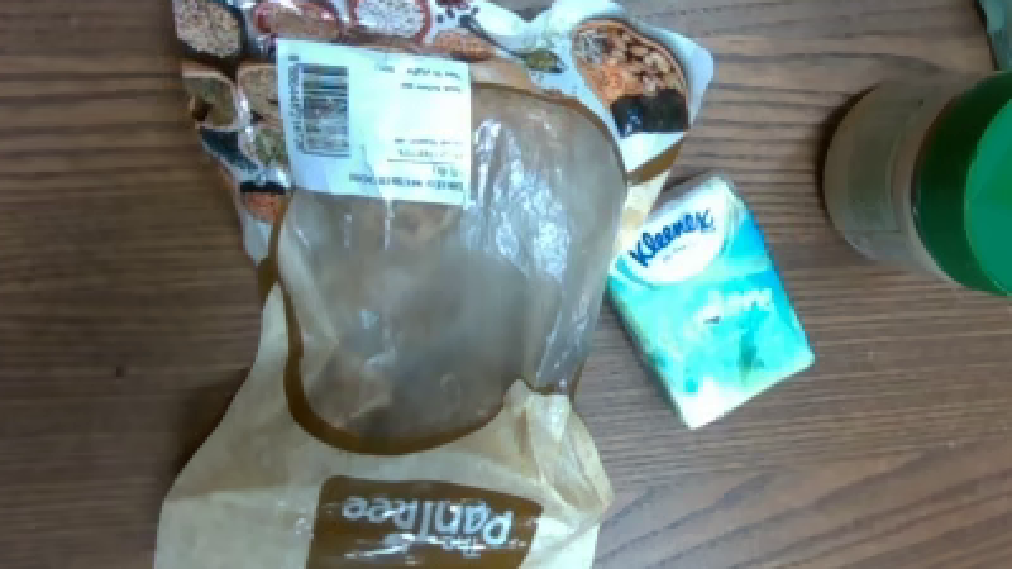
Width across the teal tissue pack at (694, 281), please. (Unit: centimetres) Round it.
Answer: 5
